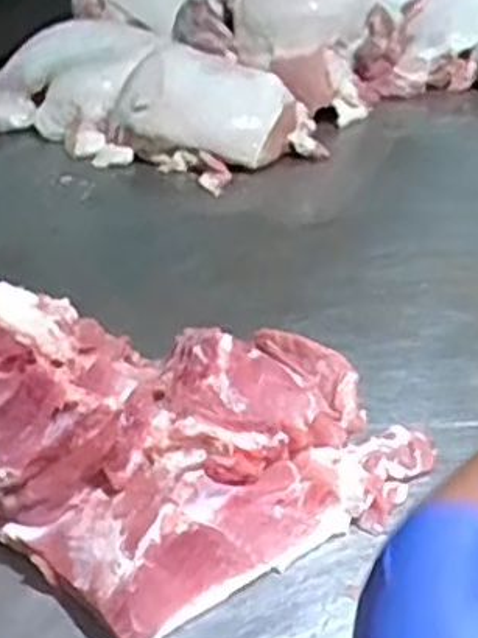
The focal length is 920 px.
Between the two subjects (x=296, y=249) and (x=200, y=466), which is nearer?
(x=200, y=466)

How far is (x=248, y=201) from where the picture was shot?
4.730ft

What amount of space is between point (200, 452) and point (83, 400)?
0.118 meters

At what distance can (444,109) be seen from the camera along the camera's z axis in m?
1.628

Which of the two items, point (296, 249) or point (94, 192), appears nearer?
point (296, 249)

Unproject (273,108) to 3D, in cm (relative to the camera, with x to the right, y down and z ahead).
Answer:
(5.4, -31.7, 143.4)

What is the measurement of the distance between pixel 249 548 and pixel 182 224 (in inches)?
22.06

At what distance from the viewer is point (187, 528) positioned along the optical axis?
75.6 centimetres

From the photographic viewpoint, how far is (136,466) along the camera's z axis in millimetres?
788

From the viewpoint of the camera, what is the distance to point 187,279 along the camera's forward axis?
121.9cm

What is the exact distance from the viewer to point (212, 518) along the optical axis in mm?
767

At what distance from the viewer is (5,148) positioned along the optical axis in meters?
1.548

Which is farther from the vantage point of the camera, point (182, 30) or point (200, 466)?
point (182, 30)

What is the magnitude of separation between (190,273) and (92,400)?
0.406m

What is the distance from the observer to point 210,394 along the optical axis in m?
0.847

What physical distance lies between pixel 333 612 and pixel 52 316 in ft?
1.288

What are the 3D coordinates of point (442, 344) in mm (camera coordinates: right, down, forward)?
(237, 29, 1059)

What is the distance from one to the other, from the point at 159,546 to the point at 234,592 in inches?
3.23

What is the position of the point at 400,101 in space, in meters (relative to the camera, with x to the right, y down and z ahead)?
(0.282, -0.375, 1.628)

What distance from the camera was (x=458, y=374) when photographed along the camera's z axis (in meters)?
1.010

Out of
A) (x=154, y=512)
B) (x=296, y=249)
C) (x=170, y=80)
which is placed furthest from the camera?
(x=170, y=80)

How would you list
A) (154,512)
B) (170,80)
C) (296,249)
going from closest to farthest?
(154,512) → (296,249) → (170,80)

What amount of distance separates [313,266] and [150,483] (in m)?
0.458
